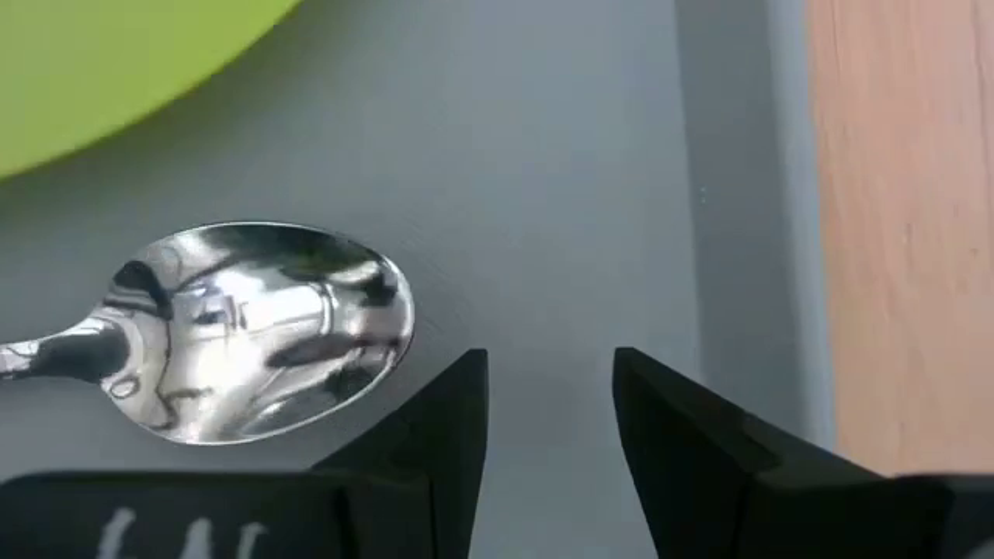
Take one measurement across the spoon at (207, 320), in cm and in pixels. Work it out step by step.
True size ≈ 4.3 cm
Endpoints: (207, 225), (207, 444)
Apparent size = 444 - 225 = 219 px
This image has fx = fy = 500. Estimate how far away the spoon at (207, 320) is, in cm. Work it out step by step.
Depth = focal length · true size / apparent size = 500 · 4.3 / 219 = 9.8 cm
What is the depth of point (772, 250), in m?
0.14
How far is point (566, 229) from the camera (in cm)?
12.7
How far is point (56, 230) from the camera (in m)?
0.10
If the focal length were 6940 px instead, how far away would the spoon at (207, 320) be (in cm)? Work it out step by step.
Depth = focal length · true size / apparent size = 6940 · 4.3 / 219 = 136.3 cm
